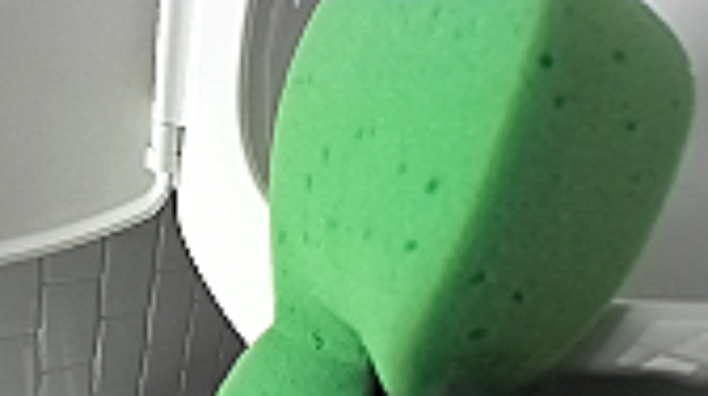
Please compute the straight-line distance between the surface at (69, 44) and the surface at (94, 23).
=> 2.3cm
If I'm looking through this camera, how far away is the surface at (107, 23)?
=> 26.9cm
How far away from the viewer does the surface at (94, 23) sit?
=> 26.5cm
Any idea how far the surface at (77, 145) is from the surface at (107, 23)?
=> 9.3cm
